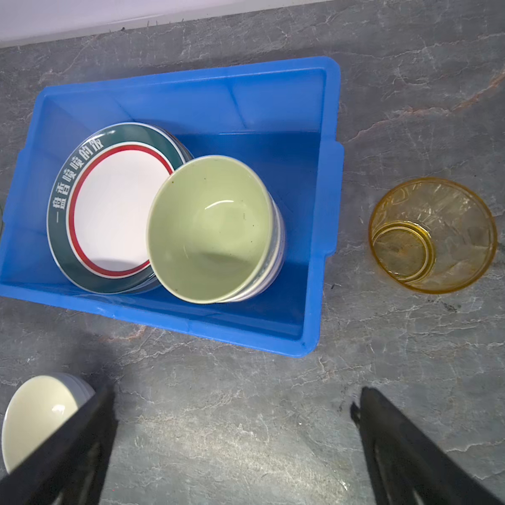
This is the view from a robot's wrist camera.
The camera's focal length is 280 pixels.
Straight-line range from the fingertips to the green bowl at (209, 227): 19.7 centimeters.
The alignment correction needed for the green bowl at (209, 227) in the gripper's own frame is 2.4 centimeters left and 2.5 centimeters down.
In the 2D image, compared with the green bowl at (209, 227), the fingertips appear lower.
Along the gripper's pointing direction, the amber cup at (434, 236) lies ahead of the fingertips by 19.4 centimeters.
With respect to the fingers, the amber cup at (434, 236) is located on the right.
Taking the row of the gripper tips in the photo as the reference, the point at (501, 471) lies below it.
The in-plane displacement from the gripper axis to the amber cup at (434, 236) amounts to 20.1 centimeters right and 3.5 centimeters down.
